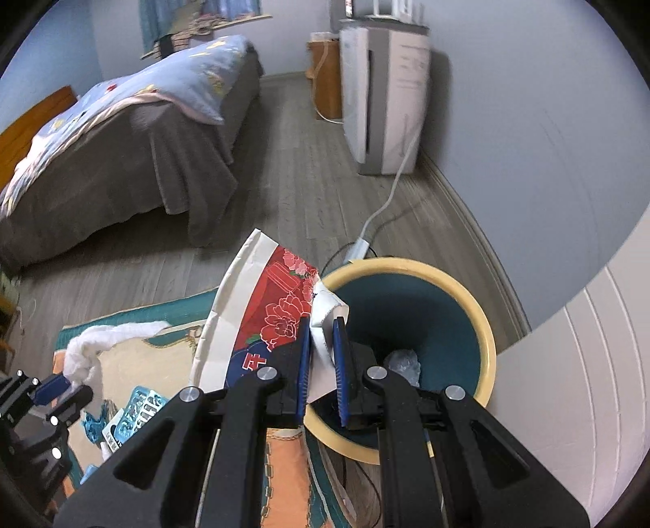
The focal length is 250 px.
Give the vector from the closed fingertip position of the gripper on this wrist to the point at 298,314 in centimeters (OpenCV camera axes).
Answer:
(-1.3, -1.1, 0.0)

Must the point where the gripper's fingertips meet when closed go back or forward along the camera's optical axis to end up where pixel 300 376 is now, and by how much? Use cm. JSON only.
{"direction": "back", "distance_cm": 5.1}

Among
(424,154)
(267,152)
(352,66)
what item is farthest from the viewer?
(267,152)

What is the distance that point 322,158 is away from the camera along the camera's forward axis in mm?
1011

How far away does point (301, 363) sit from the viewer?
84mm

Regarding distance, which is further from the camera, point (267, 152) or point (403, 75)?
point (267, 152)

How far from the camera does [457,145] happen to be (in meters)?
0.649

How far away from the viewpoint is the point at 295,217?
30.97 inches

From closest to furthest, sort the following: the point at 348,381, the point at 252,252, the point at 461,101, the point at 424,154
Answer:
1. the point at 348,381
2. the point at 252,252
3. the point at 461,101
4. the point at 424,154

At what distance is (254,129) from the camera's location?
1293 millimetres

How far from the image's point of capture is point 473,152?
0.573 meters

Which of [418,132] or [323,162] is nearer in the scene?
[418,132]

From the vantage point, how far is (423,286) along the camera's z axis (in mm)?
330

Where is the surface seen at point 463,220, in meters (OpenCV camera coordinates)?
(0.449, -0.142, 0.690)

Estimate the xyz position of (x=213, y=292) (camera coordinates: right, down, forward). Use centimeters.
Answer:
(-15.9, 4.0, 34.3)

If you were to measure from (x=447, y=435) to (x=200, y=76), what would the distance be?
3.050 ft

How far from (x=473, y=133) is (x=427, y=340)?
1.943 ft

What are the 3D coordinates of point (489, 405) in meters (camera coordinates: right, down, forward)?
(0.334, 0.278, 0.354)

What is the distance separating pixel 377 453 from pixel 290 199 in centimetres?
79.5

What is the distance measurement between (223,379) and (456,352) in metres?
0.328

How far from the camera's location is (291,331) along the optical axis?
0.125 metres

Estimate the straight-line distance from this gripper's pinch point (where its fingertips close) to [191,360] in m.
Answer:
0.252

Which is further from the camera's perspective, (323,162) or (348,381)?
(323,162)

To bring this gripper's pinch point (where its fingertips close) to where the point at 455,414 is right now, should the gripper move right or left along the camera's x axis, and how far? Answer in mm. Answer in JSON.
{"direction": "right", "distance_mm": 37}

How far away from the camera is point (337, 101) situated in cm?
121.8

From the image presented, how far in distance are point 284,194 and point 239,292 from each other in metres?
0.793

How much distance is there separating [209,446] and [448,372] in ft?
1.231
